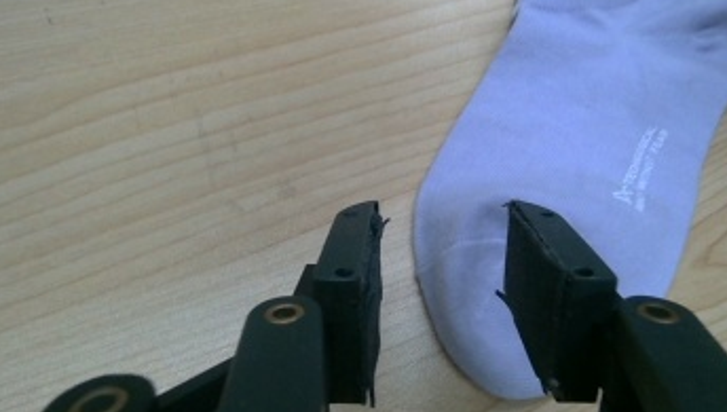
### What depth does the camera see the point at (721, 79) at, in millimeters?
166

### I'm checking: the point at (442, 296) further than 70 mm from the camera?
yes

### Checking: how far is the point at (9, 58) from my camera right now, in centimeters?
16.8

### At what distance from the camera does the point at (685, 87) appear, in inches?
6.3

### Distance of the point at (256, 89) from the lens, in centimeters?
16.4

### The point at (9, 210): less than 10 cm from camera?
no

